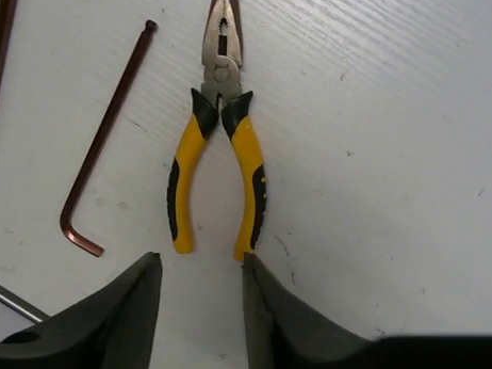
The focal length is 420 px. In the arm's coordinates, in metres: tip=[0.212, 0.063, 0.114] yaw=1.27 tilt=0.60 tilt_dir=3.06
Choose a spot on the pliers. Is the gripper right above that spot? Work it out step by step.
Pliers: at (222, 48)
Spot straight below the gripper: (235, 191)
Offset right in the picture ≈ -0.007 m
Offset up in the picture ≈ 0.080 m
Picture right, in the arm's axes = (cos(yaw), sin(yaw)) = (cos(1.27), sin(1.27)) = (0.296, 0.955)
Picture up, in the arm's axes = (-sin(yaw), cos(yaw)) = (-0.955, 0.296)
Move = offset right · picture right + offset up · picture up = -0.007 · (0.296, 0.955) + 0.080 · (-0.955, 0.296) = (-0.078, 0.017) m
Goal = tip + move = (0.212, 0.063) + (-0.078, 0.017) = (0.134, 0.080) m
Length of the move = √((-0.078)² + 0.017²) = 0.080 m
Lined up (within 0.02 m)? 0.080 ≥ 0.02, so no
